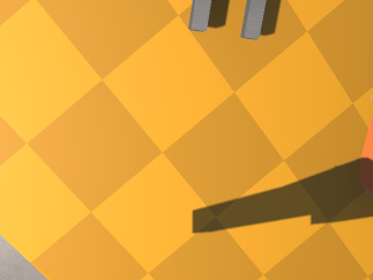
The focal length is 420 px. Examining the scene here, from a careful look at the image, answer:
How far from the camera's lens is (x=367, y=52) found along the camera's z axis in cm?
20.1

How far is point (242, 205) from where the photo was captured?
0.199 m

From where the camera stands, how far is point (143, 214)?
0.186m

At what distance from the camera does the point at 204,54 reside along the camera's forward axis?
180 millimetres

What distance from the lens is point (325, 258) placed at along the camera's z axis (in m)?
0.217

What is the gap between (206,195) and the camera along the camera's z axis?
0.632 feet

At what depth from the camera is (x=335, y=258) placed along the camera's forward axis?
0.718 ft

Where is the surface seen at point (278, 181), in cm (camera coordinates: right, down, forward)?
(4.2, 2.0, 20.2)

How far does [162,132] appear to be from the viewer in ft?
0.594

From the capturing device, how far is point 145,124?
0.178 metres
